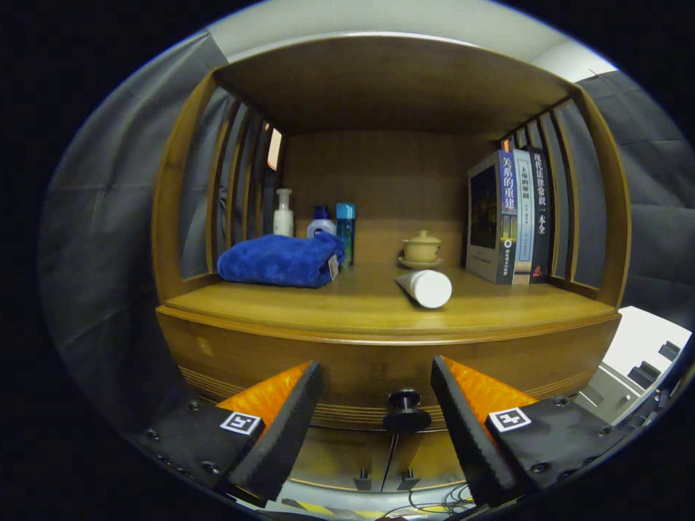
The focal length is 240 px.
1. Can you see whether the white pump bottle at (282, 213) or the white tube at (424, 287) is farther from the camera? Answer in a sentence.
Of the two, the white pump bottle at (282, 213) and the white tube at (424, 287), the farther is the white pump bottle.
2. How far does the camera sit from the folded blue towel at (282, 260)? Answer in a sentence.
The estimated depth of the folded blue towel at (282, 260) from the camera is 31.8 centimetres.
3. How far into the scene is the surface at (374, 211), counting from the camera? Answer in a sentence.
As far as I can tell, the surface at (374, 211) is 54.9 centimetres from the camera.
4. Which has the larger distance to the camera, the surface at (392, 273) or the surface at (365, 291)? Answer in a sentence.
Between the surface at (392, 273) and the surface at (365, 291), the object deeper in the scene is the surface at (392, 273).
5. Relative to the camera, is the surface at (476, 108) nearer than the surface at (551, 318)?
No.
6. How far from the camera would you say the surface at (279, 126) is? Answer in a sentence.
The surface at (279, 126) has a depth from the camera of 47.8 centimetres.
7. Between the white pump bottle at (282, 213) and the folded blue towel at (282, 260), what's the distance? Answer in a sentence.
Measured in 3D, the distance from the white pump bottle at (282, 213) to the folded blue towel at (282, 260) is 24.5 centimetres.
